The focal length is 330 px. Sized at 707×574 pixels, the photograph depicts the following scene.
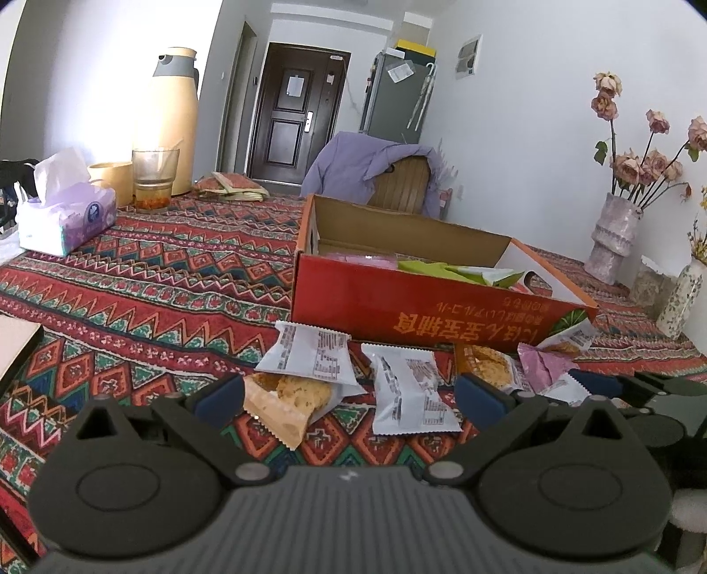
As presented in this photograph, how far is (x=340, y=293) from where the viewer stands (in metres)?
0.255

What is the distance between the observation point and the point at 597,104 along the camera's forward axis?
523 millimetres

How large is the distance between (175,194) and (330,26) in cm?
457.0

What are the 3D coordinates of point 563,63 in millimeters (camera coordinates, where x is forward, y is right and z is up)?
(941, 925, 1004)

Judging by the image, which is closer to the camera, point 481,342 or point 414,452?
point 414,452

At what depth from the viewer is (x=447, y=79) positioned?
7.397 feet

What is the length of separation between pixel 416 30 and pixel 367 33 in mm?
1138

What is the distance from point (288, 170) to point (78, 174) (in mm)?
4512

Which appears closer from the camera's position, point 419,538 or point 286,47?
point 419,538

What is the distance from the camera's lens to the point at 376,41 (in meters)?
3.626

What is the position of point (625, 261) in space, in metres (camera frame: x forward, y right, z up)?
(0.725, 0.816, 0.099)

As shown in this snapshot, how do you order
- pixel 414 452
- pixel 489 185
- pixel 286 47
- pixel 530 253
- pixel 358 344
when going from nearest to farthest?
pixel 414 452 < pixel 358 344 < pixel 530 253 < pixel 489 185 < pixel 286 47

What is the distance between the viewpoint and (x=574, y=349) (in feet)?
0.885

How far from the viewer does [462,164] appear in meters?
1.969

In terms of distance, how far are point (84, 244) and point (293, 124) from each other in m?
4.569

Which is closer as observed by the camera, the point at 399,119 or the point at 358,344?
the point at 358,344

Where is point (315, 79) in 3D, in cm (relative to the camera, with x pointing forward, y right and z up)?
(392.6, -49.6, 303.4)

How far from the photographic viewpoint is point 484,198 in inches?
65.41

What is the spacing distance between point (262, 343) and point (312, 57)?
16.003ft

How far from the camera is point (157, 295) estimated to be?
0.268m

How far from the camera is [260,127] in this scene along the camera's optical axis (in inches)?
163.92

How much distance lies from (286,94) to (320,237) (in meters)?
4.555

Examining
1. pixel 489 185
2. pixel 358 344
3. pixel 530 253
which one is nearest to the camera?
pixel 358 344
